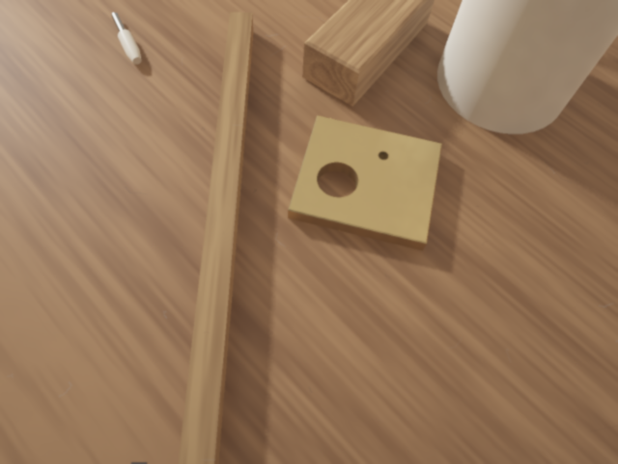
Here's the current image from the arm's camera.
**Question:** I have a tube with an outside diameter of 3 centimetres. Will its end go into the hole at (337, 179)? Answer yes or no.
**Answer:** No

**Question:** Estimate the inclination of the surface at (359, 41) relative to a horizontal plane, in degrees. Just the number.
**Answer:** 0

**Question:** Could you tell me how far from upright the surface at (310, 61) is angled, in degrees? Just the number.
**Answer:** 0

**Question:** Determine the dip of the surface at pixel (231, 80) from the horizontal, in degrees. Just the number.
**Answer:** 0

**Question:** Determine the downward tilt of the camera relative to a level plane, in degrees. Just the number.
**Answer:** 63

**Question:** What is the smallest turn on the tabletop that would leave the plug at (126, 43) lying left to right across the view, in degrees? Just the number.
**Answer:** 63

